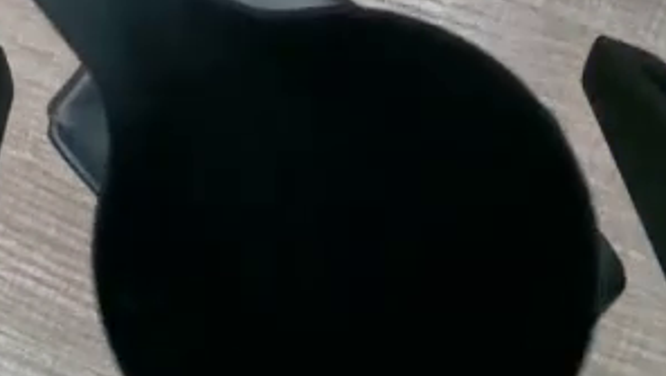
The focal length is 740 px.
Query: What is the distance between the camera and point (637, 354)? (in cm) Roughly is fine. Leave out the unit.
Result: 19
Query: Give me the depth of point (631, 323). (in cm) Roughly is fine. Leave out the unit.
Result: 19
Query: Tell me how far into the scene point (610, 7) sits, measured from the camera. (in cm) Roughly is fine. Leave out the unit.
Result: 18
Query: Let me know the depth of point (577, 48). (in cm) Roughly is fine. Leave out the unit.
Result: 18
